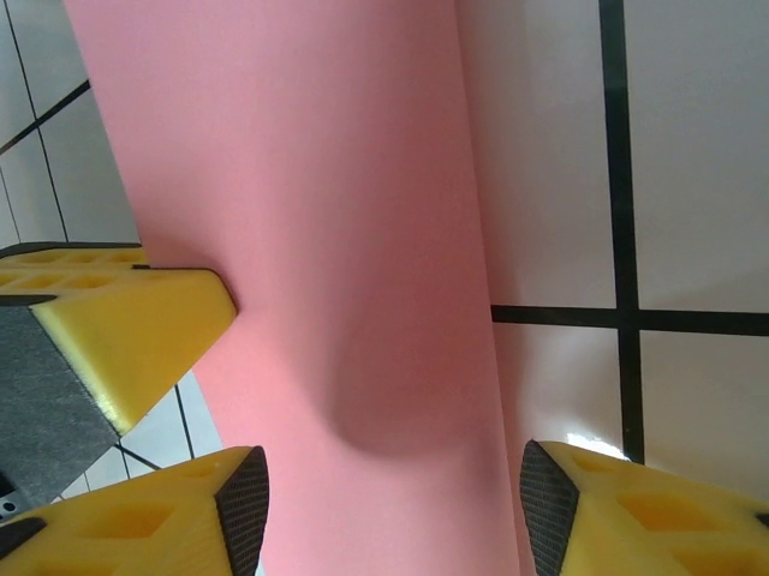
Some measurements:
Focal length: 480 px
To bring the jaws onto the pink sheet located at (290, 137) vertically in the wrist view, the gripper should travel 5.6 cm up.
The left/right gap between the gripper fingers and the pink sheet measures 2.3 cm to the left.
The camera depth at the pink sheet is 10.5 cm.
